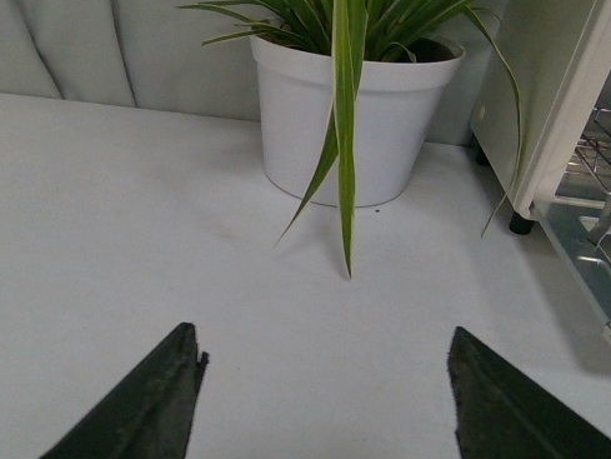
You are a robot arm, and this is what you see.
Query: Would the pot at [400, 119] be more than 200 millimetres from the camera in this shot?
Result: Yes.
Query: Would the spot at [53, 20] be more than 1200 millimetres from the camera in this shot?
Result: No.
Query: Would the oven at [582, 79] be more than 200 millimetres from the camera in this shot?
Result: Yes.
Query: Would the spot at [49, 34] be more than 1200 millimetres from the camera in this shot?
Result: No.
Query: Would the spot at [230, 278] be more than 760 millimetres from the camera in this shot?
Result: No.
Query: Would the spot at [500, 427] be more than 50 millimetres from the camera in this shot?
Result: Yes.
